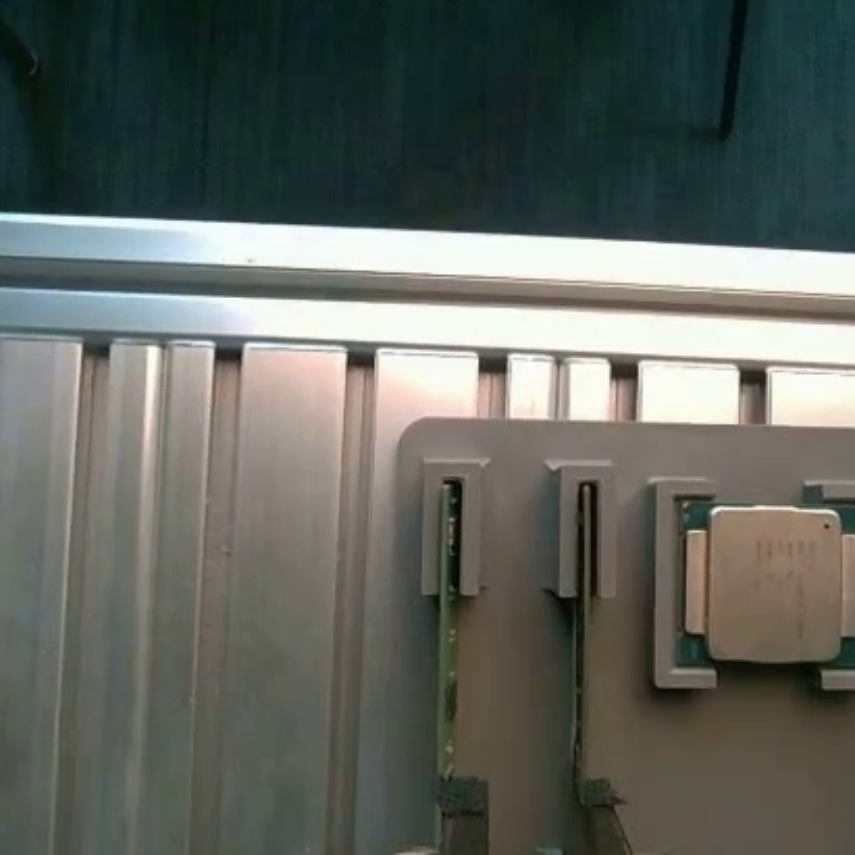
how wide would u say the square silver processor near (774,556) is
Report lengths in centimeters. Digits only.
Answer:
3.7
